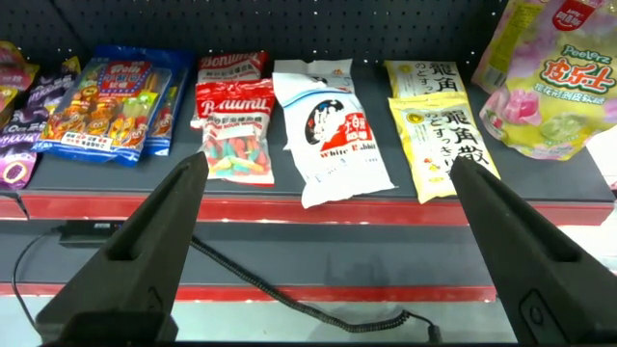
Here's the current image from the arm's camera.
The true width of the white packet @ column 333, row 145 is 4.5 inches.
The longest side of the white packet @ column 333, row 145 is approximately 6.9 inches.
The depth of the yellow packet @ column 440, row 135 is 18.8 inches.
The white packet @ column 333, row 145 lies at roughly 17.5 inches from the camera.
